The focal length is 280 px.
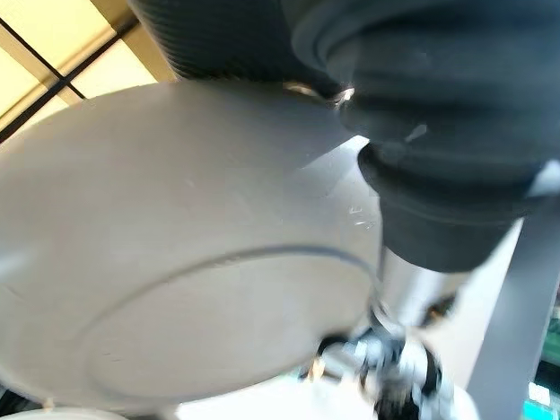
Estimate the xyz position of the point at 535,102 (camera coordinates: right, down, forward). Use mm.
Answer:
(48, -20, 53)

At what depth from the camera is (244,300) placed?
0.118 m

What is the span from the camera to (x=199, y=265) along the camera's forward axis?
3.80 inches

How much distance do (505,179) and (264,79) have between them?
7.6 cm

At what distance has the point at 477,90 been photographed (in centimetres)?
5.4

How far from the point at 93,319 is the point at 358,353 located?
0.166m

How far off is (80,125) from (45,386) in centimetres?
12.2

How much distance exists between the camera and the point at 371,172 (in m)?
0.081

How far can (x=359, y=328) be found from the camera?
6.45 inches

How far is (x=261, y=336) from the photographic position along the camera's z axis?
5.61 inches

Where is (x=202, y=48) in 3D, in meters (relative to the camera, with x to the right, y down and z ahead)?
(-0.024, -0.049, 0.091)

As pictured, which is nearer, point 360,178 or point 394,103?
point 394,103

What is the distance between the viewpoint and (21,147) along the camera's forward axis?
8.7 cm

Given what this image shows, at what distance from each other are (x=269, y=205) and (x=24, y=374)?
12.9 centimetres

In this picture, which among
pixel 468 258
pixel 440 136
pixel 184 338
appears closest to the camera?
pixel 440 136

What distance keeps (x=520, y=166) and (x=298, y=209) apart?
0.059m

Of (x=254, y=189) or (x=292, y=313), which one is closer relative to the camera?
(x=254, y=189)

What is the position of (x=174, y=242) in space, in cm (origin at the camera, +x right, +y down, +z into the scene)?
(-3.4, 1.1, 9.1)

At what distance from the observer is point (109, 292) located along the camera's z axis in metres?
0.096

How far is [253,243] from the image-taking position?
96 millimetres

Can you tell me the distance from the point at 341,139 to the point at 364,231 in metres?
0.037

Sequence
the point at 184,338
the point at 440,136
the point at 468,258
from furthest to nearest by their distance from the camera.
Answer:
the point at 184,338, the point at 468,258, the point at 440,136
